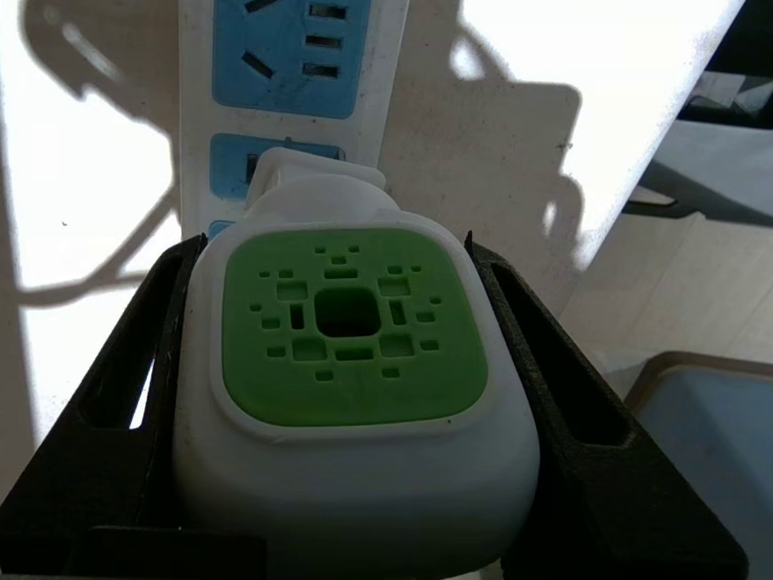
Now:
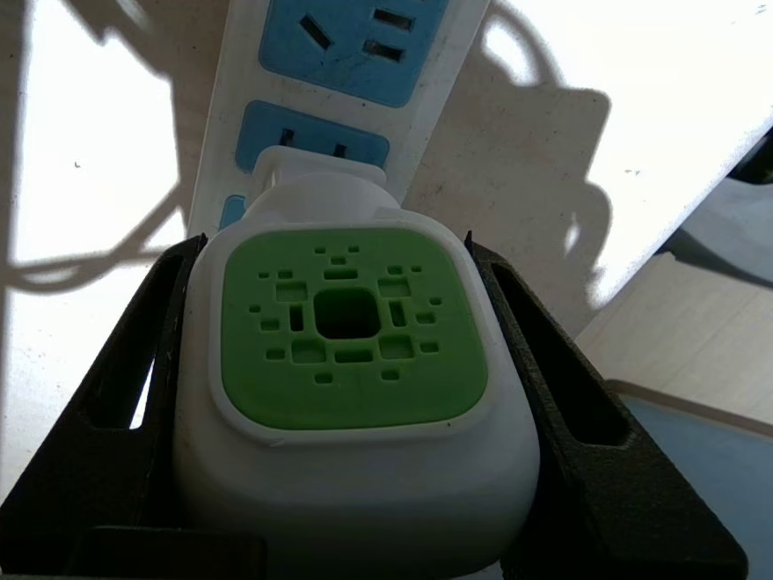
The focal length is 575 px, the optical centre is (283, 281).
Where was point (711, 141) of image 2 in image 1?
[660, 104]
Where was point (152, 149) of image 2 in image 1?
[134, 196]
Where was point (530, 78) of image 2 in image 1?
[476, 71]
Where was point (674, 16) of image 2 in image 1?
out of view
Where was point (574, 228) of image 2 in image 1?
[545, 208]
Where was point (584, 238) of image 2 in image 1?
[557, 216]
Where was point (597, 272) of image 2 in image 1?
[580, 239]
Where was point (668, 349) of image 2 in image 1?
[722, 311]
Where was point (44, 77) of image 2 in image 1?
[27, 147]
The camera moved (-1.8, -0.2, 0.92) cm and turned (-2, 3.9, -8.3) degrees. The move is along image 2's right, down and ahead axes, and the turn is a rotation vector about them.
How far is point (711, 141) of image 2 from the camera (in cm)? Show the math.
Same point in image 1: (660, 104)
Lens distortion: small
Without the rotation = (660, 104) rotated by (2, -3.9, 8.3) degrees = (632, 142)
Parallax in x = 632 - 711 = -79 px
Pixels from centre = 632 - 283 = 349 px
Depth = (focal length * move right - pixels from centre * move ahead) / parallax = (575 * (-1.8) - 349 * 0.92) / (-79) = (-1035 - 321.08) / (-79) = -1356.08 / (-79) = 17.2 cm
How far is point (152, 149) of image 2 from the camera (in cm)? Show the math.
Same point in image 1: (134, 196)
Lens distortion: small
Without the rotation = (134, 196) rotated by (2, -3.9, 8.3) degrees = (106, 149)
Parallax in x = 106 - 152 = -46 px
Pixels from centre = 106 - 283 = -177 px
Depth = (focal length * move right - pixels from centre * move ahead) / parallax = (575 * (-1.8) - (-177) * 0.92) / (-46) = (-1035 - (-162.84)) / (-46) = -872.16 / (-46) = 19.0 cm
